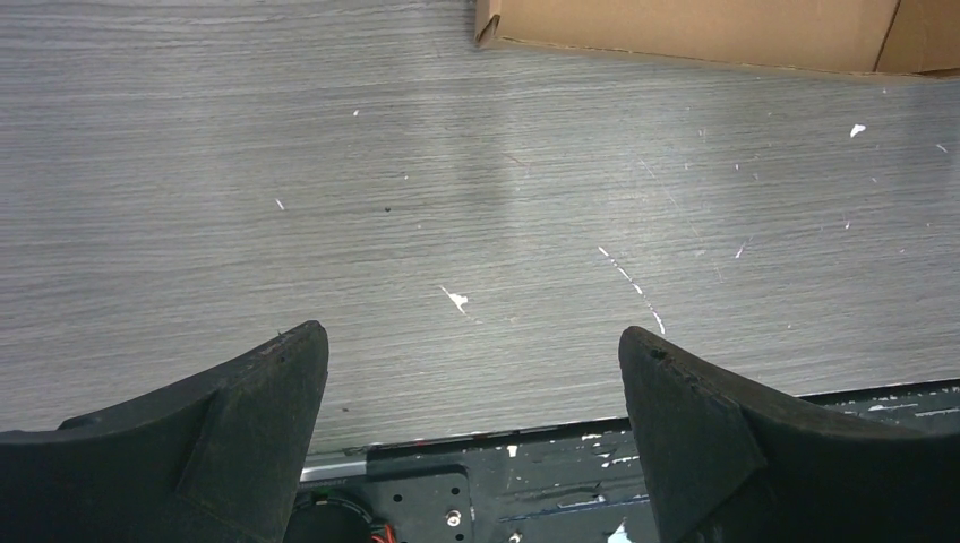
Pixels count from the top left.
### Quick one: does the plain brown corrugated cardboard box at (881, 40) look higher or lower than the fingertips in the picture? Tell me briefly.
The plain brown corrugated cardboard box at (881, 40) is higher in the picture.

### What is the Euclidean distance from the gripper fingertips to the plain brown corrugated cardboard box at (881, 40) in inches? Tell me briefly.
13.1 in in a straight line.

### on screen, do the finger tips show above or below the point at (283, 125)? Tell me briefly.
The finger tips appear below the point at (283, 125) in the picture.

